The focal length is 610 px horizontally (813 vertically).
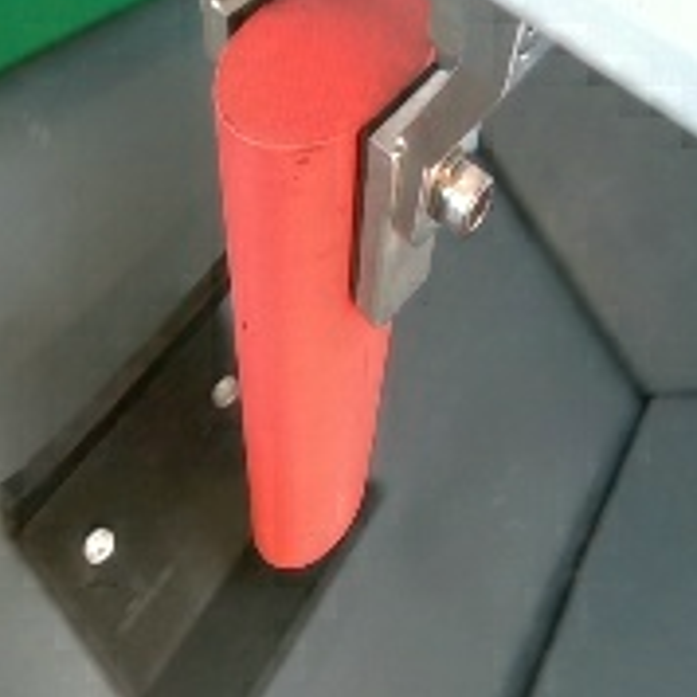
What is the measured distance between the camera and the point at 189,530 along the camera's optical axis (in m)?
0.264

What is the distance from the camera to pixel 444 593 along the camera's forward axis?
326 millimetres

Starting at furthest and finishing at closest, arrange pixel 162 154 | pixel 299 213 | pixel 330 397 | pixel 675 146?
pixel 675 146 > pixel 162 154 > pixel 330 397 > pixel 299 213

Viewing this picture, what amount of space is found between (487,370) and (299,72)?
28.0 cm

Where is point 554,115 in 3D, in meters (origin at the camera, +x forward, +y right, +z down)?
(0.402, 0.131, -0.112)

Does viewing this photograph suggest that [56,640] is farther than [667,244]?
No

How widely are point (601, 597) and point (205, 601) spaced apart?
220 mm

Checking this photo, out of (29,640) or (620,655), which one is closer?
(29,640)

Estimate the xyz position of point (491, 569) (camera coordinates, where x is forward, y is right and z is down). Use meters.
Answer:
(0.343, 0.078, 0.091)

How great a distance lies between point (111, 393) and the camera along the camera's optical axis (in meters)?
0.213

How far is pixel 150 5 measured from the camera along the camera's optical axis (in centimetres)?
32.4

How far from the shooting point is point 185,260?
0.300 m

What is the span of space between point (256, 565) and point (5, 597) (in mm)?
101

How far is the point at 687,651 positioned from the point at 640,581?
0.110 feet

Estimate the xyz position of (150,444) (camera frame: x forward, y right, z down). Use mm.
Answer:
(264, -88, 32)

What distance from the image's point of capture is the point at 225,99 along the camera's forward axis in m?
0.114

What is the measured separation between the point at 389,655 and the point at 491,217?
220 millimetres

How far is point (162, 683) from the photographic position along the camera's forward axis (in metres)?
0.241

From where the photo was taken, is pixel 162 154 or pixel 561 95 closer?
pixel 162 154

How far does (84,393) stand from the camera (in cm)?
26.2

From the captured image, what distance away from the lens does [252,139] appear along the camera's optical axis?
109 mm

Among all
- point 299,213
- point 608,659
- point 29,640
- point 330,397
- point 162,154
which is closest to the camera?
point 299,213

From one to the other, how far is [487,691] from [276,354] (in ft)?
0.785
